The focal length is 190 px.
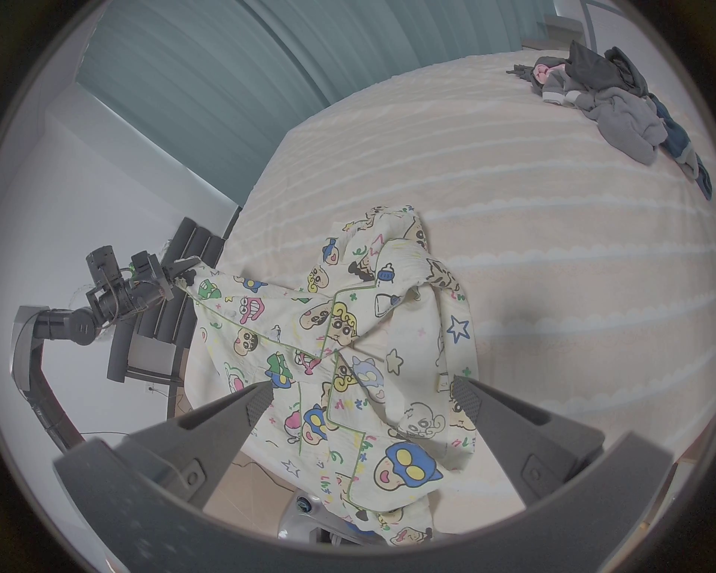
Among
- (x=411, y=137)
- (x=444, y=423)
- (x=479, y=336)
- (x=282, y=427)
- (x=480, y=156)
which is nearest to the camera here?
(x=444, y=423)

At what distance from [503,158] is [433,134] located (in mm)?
162

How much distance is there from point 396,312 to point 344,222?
21.1 cm

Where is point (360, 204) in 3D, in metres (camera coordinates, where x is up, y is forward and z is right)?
(0.146, 0.325, 0.004)

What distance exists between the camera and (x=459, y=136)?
27.8 cm

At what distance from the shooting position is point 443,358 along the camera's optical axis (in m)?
0.173

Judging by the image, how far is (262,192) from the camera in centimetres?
65.3

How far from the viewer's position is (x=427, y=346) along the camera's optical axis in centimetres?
15.2

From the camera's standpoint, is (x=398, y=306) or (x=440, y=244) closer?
(x=398, y=306)

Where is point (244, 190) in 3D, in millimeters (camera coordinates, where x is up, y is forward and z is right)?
(1087, 1833, -1276)

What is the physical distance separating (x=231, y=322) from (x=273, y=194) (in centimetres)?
47.2

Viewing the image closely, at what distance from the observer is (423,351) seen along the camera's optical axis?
0.499ft

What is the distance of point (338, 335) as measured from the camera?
0.214m

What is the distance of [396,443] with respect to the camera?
0.437 feet

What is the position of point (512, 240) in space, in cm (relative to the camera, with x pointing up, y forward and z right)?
(5.3, 18.1, 17.7)

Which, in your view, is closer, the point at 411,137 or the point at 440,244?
the point at 440,244

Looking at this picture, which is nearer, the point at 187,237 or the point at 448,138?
the point at 448,138

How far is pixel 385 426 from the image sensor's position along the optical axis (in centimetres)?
14.9

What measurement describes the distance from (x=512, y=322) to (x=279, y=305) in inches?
11.39

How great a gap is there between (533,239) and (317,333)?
27.8 cm

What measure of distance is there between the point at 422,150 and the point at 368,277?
279mm

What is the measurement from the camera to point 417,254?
0.182 m

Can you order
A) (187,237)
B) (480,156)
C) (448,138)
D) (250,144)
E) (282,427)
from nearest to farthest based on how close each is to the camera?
(282,427), (480,156), (448,138), (250,144), (187,237)
